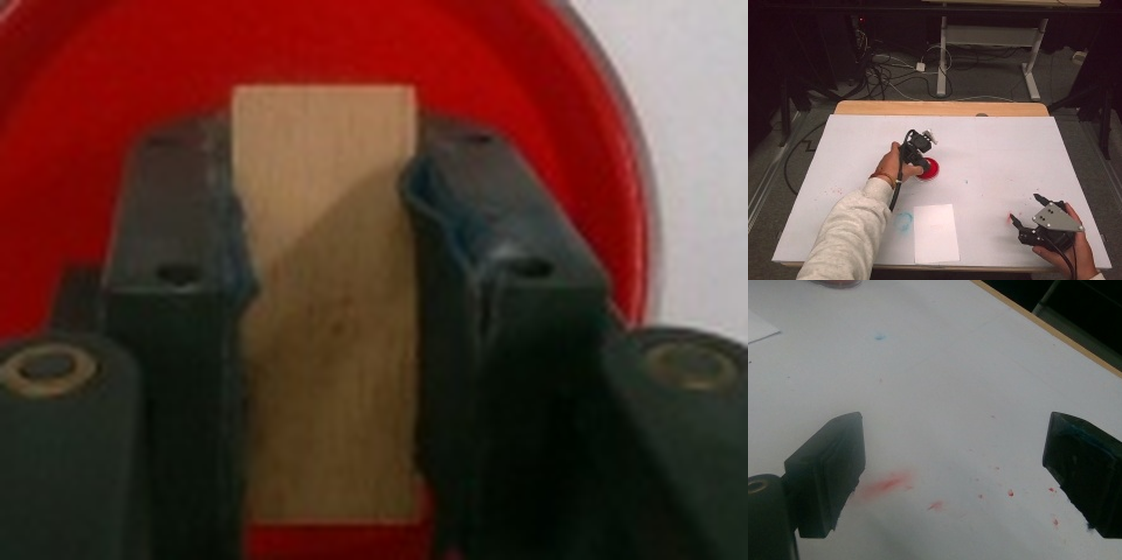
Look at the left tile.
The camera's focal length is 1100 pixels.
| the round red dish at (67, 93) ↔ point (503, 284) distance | 2 in |
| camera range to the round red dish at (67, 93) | 4 in |
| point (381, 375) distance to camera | 4 in |
